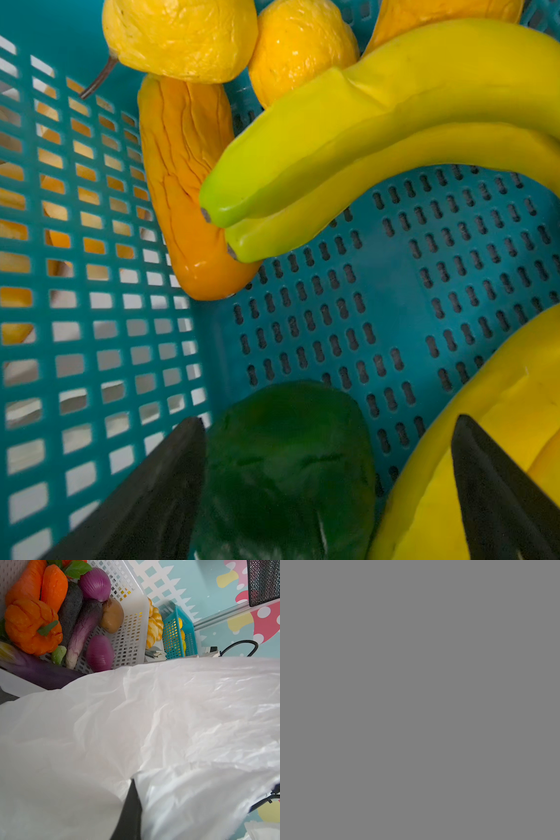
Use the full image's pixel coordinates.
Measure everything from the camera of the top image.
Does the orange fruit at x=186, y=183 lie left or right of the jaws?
Looks like left.

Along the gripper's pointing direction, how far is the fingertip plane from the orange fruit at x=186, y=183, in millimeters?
The orange fruit at x=186, y=183 is 87 millimeters ahead.

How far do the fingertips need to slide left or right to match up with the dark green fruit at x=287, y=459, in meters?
That's 0.011 meters to the left.

